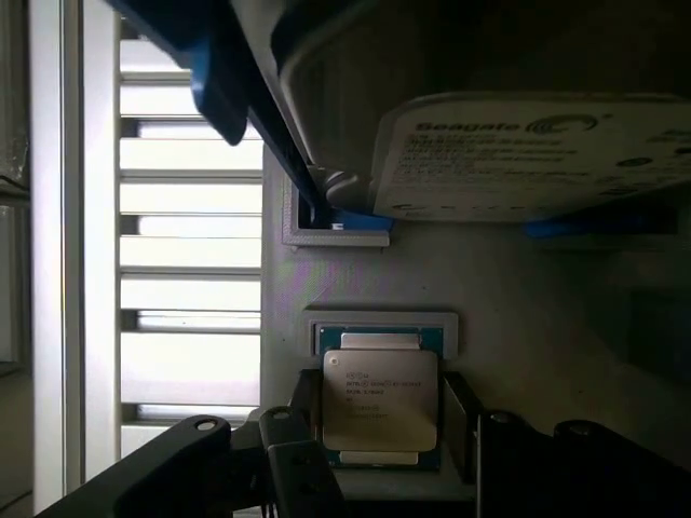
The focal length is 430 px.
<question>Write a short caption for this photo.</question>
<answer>Gripper at a CPU near a hard drive</answer>
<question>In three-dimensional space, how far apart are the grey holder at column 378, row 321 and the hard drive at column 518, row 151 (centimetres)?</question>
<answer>10.1</answer>
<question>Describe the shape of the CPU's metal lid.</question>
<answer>It is roughly square with rounded corners and narrower tabs at the top and bottom.</answer>
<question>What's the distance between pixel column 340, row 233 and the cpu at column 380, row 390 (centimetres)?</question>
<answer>5.9</answer>
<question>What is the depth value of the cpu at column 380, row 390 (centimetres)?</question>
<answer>15.0</answer>
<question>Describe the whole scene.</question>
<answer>Black gripper fingers are on either side of a CPU that sits by a grey holder on a grey surface. Above it is a Seagate hard drive with blue rails, partly in shadow. On the left is a brightly lit, pale metal frame with a row of horizontal slats.</answer>
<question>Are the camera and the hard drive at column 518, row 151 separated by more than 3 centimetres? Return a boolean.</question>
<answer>true</answer>
